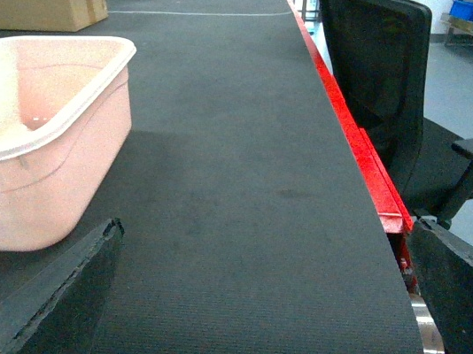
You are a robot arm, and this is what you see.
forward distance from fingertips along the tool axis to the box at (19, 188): 6.4 inches.
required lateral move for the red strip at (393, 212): Right.
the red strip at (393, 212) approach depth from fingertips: 10.3 inches.
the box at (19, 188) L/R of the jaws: Left.
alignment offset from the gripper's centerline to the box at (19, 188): Left 7.5 inches, down 4.3 inches.
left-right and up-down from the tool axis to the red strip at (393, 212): Right 7.4 inches, down 8.4 inches.
